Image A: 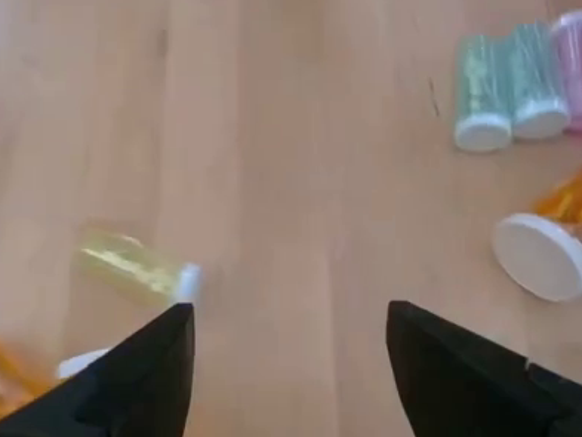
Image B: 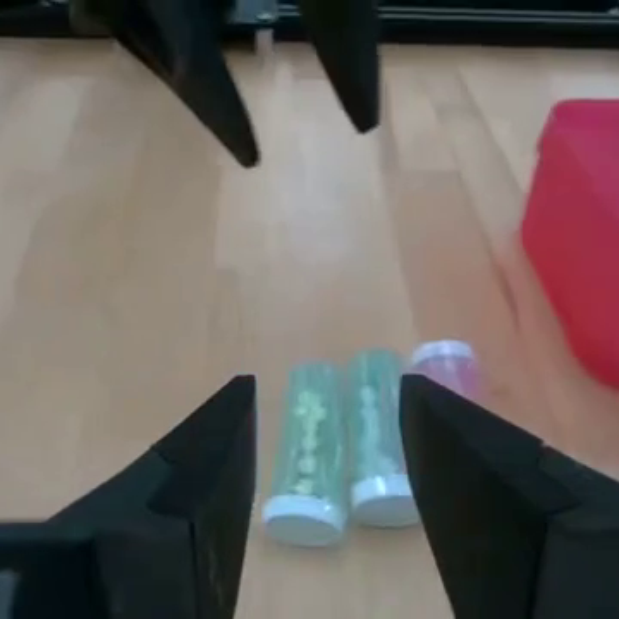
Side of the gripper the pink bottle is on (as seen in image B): right
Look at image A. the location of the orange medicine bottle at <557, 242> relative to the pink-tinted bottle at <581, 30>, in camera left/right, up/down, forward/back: 5 cm to the left, 12 cm down and 6 cm back
